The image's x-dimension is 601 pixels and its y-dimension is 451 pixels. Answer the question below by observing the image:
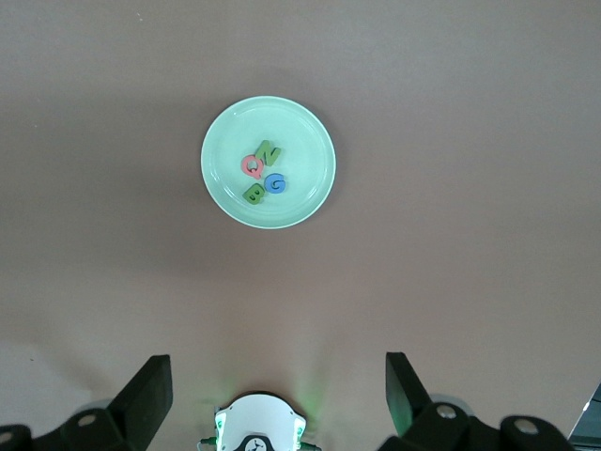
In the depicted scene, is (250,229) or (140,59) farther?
(250,229)

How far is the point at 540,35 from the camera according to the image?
0.489 m

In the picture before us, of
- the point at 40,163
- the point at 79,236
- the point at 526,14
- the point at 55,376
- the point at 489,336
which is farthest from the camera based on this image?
the point at 55,376

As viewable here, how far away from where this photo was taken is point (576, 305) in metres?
0.654

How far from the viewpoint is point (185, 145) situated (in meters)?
0.548

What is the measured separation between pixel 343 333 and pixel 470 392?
305mm

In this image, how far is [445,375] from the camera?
2.351 feet

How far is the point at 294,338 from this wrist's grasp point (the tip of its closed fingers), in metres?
0.542

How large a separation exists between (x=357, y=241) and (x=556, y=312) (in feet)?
1.313

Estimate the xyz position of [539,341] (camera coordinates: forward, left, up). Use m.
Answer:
(0.685, -0.451, -0.218)

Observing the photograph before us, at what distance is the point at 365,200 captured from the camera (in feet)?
1.903

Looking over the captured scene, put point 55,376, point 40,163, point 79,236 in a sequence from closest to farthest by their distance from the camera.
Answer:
point 40,163 < point 79,236 < point 55,376

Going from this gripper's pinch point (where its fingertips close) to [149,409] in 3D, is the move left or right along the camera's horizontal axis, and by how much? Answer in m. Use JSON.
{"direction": "left", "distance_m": 0.043}

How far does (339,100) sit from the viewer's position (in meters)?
0.523

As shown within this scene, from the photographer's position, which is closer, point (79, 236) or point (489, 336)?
point (79, 236)

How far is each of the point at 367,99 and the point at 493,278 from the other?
381 millimetres

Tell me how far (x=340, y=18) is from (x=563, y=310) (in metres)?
0.632

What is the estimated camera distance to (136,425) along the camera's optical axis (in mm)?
118

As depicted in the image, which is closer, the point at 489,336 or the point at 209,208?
the point at 209,208

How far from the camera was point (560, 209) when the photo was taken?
58.4cm

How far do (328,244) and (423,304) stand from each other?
0.697ft

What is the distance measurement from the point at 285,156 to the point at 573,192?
0.459 meters

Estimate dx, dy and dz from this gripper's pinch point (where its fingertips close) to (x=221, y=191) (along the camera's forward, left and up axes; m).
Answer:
(0.395, 0.114, 0.115)

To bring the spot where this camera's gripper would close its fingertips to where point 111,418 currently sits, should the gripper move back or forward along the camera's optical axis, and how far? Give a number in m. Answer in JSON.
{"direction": "back", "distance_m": 0.059}

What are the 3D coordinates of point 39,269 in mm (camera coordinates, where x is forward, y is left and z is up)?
(632, 461, -74)

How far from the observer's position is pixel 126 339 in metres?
0.688

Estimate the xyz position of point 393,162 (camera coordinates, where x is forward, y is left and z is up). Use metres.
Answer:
(0.557, -0.140, 0.099)
